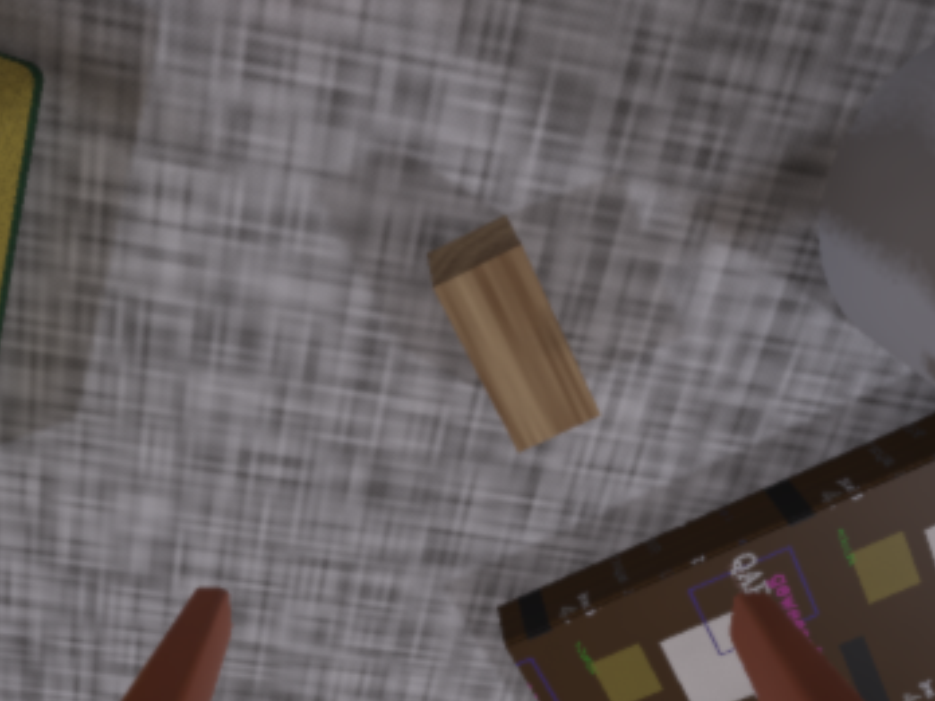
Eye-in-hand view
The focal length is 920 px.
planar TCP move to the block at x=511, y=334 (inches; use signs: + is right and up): (+0.4, +1.1)
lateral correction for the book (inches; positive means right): +5.0
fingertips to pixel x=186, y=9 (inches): 6.0
